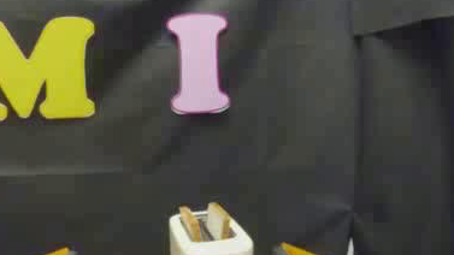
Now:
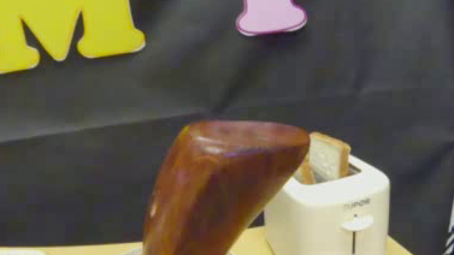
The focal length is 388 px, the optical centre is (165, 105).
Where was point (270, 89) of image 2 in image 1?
[193, 158]
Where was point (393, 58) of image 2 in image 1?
[299, 138]
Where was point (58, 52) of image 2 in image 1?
[23, 111]
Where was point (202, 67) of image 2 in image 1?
[139, 135]
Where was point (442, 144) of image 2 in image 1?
[337, 212]
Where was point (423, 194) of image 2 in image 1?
[316, 250]
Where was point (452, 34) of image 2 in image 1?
[358, 120]
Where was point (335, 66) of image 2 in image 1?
[247, 142]
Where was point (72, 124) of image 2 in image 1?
[28, 170]
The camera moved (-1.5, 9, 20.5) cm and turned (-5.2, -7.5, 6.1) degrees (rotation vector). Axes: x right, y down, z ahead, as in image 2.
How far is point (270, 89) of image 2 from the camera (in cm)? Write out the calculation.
Same point in image 1: (193, 158)
Lens distortion: too large to triangulate
Depth ≈ 84.3 cm
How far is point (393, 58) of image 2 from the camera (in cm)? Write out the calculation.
Same point in image 1: (299, 138)
Lens distortion: too large to triangulate
Depth ≈ 78.8 cm
